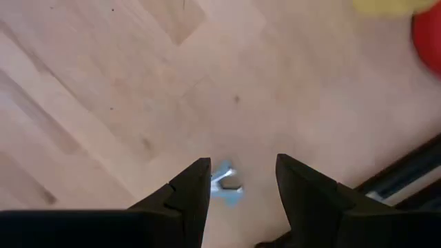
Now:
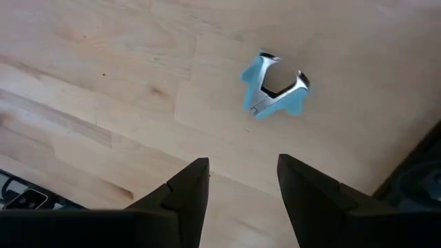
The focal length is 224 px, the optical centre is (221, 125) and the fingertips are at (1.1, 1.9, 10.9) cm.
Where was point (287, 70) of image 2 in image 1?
[236, 179]
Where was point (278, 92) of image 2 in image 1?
[226, 187]
